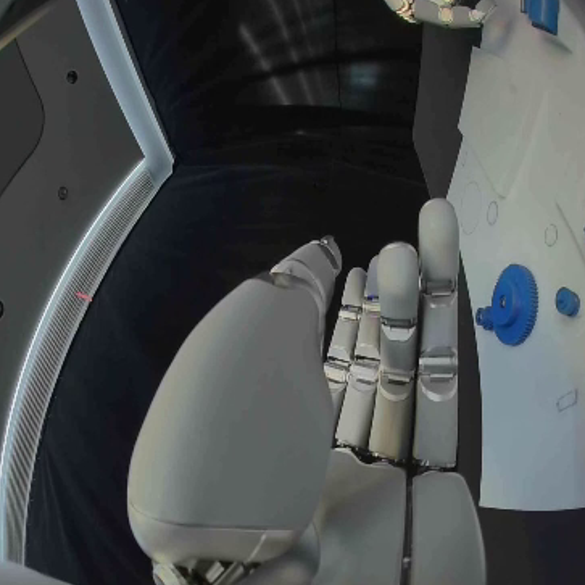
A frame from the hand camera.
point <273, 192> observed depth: 1120mm
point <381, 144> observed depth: 1201mm
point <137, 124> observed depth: 1335mm
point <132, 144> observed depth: 1341mm
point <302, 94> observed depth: 1197mm
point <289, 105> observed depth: 1265mm
